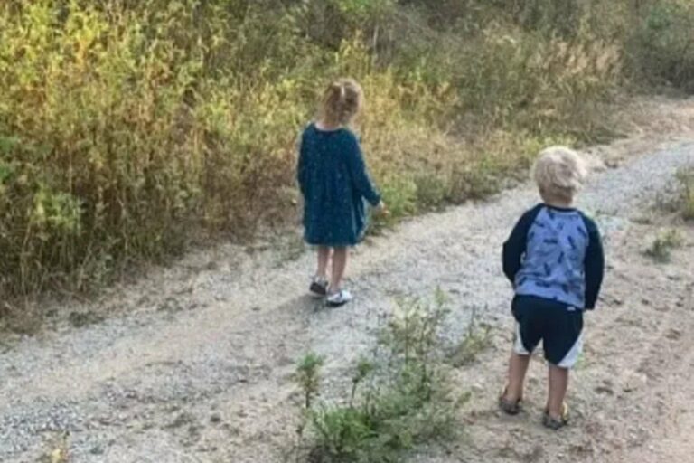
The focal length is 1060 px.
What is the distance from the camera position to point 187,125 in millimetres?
7773

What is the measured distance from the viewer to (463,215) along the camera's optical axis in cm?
872

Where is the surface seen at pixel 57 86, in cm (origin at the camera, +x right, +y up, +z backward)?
(-192, 96, -701)

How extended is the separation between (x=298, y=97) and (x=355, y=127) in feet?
1.95

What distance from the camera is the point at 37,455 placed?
4.60 m

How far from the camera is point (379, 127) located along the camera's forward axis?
970cm

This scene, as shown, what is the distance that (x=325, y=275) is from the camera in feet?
22.1

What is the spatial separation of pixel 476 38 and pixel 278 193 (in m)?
5.86

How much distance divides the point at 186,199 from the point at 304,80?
9.56ft

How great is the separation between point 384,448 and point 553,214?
1348 millimetres

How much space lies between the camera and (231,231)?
7535mm

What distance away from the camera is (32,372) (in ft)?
17.9

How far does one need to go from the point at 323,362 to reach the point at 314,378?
548 mm

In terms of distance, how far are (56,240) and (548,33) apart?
361 inches

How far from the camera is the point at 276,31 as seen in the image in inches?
414

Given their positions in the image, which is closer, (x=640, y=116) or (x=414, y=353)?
(x=414, y=353)

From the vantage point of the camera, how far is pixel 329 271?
695 centimetres

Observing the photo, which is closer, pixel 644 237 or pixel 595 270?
pixel 595 270

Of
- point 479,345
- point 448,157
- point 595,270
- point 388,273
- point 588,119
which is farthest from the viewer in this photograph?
point 588,119

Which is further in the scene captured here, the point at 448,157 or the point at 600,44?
the point at 600,44

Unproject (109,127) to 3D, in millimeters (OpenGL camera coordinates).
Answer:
(-1566, 683, -7000)

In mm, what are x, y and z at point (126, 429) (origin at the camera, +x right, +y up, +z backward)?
(-1010, -910, -4867)

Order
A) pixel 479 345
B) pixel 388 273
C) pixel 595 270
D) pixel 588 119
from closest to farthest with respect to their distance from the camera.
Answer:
pixel 595 270 < pixel 479 345 < pixel 388 273 < pixel 588 119
